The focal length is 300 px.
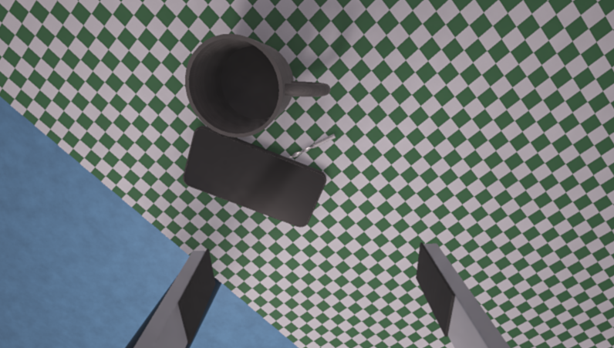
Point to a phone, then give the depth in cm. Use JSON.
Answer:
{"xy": [253, 177], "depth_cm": 32.9}

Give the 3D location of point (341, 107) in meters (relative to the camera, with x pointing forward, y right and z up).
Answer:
(0.306, 0.036, 0.068)

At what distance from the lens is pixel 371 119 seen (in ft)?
1.009

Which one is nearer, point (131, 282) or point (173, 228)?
point (173, 228)

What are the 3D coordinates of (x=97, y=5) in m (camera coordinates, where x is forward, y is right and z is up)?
(0.289, -0.202, 0.162)

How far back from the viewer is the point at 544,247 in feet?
1.125

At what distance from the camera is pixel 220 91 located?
0.974ft

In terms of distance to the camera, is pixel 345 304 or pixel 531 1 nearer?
pixel 531 1

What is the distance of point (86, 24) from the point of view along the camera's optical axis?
29.5 cm

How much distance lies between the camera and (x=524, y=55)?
27.9 cm

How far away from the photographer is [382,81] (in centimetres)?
29.5

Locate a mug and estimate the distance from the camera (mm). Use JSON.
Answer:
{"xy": [241, 85], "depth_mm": 301}

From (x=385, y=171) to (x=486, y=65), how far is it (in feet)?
0.456

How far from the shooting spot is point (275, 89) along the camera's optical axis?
0.984ft

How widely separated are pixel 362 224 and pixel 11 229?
1.491 meters

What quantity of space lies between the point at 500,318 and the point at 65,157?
4.320ft

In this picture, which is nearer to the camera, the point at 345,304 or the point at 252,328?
the point at 345,304

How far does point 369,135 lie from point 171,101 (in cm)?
21.2

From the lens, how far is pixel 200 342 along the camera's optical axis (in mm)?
1312
